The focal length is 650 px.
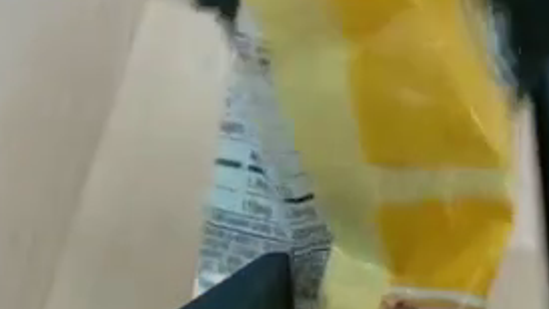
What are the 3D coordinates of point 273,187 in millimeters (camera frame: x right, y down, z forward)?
(0, 5, 107)

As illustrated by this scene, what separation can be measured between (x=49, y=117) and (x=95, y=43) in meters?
0.040

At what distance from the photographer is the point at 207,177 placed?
260 millimetres

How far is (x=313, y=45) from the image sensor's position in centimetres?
9.4

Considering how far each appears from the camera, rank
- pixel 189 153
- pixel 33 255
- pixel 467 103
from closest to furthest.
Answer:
pixel 467 103, pixel 33 255, pixel 189 153

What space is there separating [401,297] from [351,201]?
0.016 meters

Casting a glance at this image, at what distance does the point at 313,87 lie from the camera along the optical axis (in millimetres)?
95

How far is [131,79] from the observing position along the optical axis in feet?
0.908

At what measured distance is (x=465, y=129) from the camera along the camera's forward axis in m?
0.091

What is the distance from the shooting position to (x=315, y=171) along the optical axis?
9.8cm

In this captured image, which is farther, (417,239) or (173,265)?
(173,265)

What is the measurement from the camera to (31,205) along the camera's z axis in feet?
0.795

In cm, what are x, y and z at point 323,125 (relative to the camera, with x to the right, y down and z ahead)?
(0.7, -0.4, 9.5)

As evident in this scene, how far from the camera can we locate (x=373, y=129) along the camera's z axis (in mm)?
92

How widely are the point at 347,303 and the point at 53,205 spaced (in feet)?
0.565

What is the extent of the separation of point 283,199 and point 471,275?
0.032 metres

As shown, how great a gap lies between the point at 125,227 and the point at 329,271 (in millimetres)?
159

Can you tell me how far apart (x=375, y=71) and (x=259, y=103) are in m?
0.021

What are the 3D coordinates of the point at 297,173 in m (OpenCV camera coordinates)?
(0.004, 0.003, 0.101)

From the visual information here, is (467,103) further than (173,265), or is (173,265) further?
(173,265)

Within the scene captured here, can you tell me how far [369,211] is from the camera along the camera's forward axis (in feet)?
0.306

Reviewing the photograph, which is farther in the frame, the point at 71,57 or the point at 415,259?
the point at 71,57

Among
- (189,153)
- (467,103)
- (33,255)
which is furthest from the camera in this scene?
(189,153)
